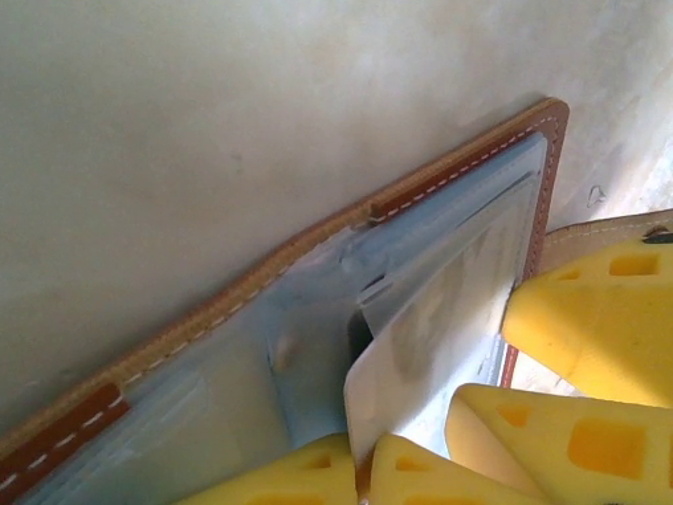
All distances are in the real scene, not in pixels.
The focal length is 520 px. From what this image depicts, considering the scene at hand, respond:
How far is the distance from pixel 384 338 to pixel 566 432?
31mm

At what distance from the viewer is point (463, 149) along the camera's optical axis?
94 millimetres

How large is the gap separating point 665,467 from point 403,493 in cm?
3.5

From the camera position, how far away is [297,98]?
65 millimetres

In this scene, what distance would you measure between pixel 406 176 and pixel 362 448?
1.77 inches

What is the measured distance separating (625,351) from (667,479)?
5.5 cm

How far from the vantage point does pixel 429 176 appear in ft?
0.290

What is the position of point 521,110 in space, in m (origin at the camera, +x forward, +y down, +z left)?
(0.104, -0.028, -0.037)

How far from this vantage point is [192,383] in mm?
68

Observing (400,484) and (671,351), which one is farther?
(671,351)

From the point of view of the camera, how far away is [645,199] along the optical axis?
201 millimetres

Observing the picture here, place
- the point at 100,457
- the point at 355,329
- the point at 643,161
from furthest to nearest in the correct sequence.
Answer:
the point at 643,161 → the point at 355,329 → the point at 100,457

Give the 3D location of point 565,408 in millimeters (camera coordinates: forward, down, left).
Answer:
(80, 25, -36)

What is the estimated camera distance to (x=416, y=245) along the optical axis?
0.086 m

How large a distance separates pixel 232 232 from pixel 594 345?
3.60 inches

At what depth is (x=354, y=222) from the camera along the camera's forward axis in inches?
3.17

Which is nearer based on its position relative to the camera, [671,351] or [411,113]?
[411,113]

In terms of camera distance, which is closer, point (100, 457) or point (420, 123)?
point (100, 457)

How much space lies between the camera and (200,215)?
63 millimetres

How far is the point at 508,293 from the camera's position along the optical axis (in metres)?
0.124

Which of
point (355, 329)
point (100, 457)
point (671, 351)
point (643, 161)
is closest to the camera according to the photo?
point (100, 457)

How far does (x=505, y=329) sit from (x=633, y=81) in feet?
0.252

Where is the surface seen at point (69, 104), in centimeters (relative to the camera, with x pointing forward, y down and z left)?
(4.8, -1.3, 2.4)
